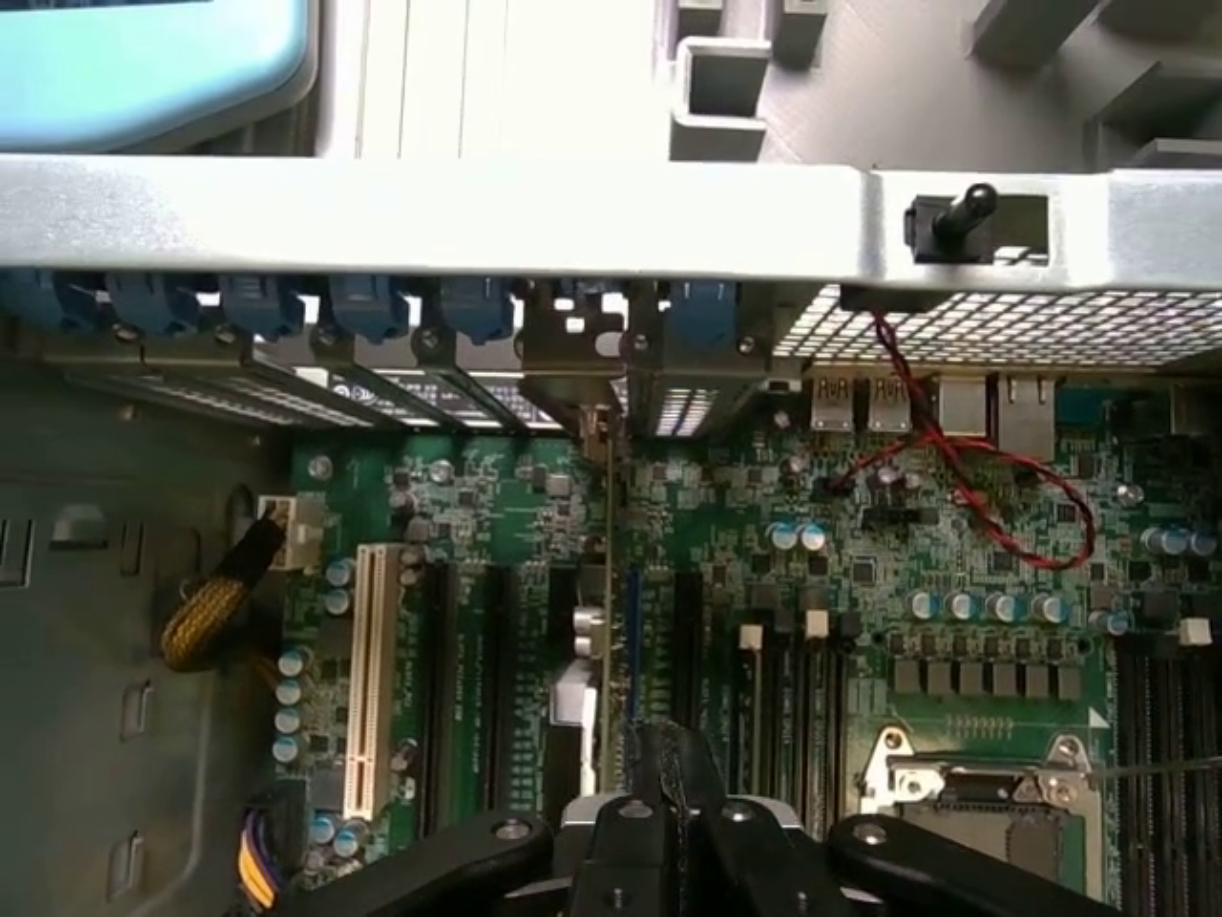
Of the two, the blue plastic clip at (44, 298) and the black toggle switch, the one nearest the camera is the black toggle switch.
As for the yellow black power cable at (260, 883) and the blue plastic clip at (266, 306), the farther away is the yellow black power cable.
